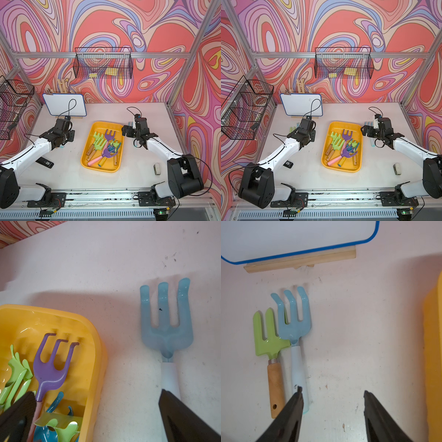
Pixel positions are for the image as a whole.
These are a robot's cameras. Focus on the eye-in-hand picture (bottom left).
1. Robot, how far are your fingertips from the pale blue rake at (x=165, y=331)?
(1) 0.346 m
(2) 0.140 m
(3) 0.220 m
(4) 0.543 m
2
